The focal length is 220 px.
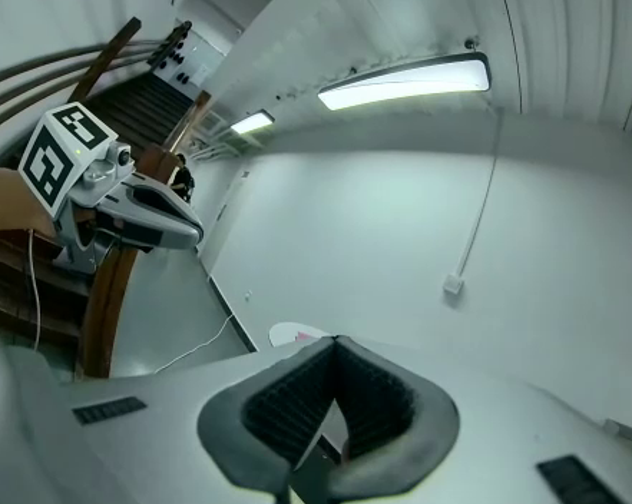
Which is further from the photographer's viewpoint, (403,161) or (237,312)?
(237,312)

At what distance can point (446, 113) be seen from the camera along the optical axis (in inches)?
50.73

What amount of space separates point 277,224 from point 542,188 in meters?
2.232

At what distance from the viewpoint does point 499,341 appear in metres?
0.781

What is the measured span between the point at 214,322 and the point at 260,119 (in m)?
2.264

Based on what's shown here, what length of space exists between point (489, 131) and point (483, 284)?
3.390 feet

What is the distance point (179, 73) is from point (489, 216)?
717.1 centimetres

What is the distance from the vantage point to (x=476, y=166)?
1.058 metres

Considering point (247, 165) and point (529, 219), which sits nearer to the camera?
point (529, 219)

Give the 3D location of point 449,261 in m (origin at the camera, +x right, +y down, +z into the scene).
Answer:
(0.728, 0.064, 1.058)

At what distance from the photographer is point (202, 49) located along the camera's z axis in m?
4.018

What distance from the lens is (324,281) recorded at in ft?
5.309

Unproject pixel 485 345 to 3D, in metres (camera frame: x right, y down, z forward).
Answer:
(0.789, 0.474, 0.822)

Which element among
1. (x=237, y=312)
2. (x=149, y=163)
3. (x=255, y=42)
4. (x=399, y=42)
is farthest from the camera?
(x=237, y=312)

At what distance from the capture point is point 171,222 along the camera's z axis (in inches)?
8.37

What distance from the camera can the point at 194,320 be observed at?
6.680ft

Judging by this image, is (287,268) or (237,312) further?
(237,312)

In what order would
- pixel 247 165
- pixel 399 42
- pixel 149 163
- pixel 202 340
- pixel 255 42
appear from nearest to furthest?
1. pixel 149 163
2. pixel 399 42
3. pixel 255 42
4. pixel 202 340
5. pixel 247 165

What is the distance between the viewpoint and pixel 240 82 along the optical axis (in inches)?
81.97

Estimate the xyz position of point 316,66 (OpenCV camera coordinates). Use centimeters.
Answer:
(-4.0, -155.4, 144.8)

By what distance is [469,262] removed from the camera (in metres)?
0.980

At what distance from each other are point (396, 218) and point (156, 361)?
192.6cm

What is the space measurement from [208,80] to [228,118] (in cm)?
140.7
